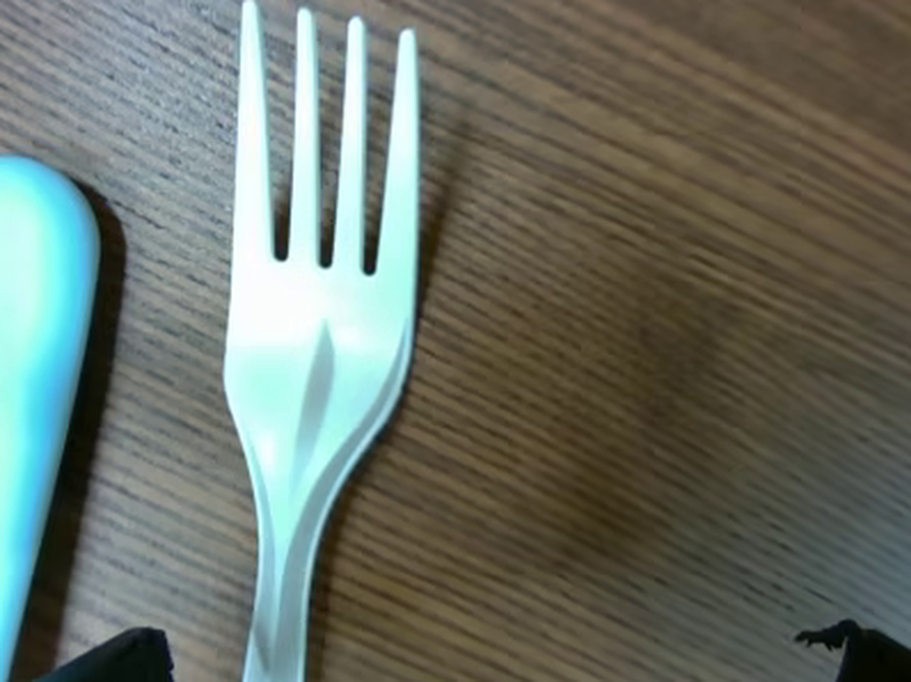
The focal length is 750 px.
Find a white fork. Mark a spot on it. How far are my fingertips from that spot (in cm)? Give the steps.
Where the fingertips would meet: pixel (503, 665), depth ≈ 9.5 cm
White fork: pixel (321, 319), depth ≈ 11.2 cm
Ahead = object depth - fingertip depth = 11.2 - 9.5 = 1.7 cm
Right of the fingertips ≈ -2.7 cm
Down from the fingertips ≈ -4.6 cm
Straight-line distance = sqrt(ahead^2 + right^2 + down^2) = sqrt(1.7^2 + (-2.7)^2 + (-4.6)^2) = 5.6 cm
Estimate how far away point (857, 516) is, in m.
0.126
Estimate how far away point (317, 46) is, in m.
0.106
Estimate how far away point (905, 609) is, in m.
0.129
